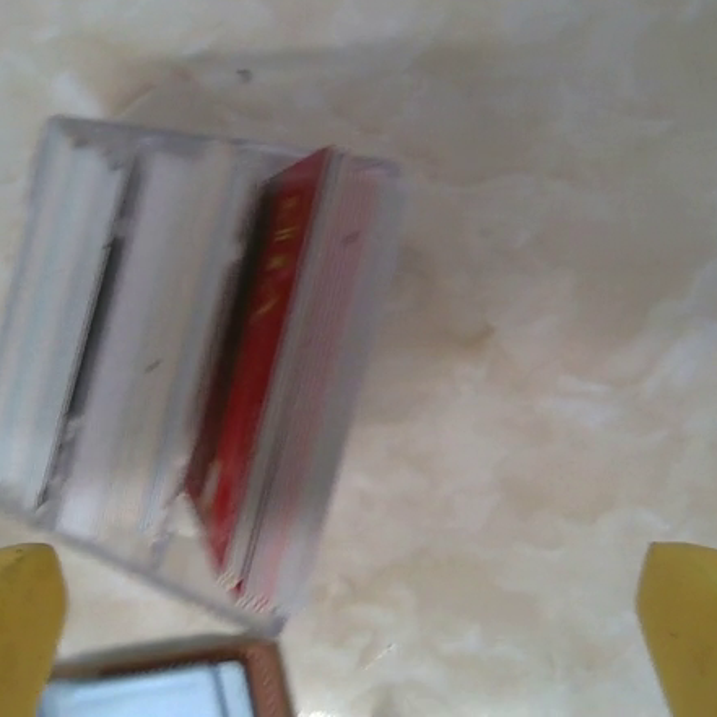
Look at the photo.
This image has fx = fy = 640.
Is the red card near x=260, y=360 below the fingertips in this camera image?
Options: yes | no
no
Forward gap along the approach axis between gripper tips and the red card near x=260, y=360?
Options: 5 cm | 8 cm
5 cm
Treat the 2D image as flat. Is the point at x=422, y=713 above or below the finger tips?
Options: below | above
below
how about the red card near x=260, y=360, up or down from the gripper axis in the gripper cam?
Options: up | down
up
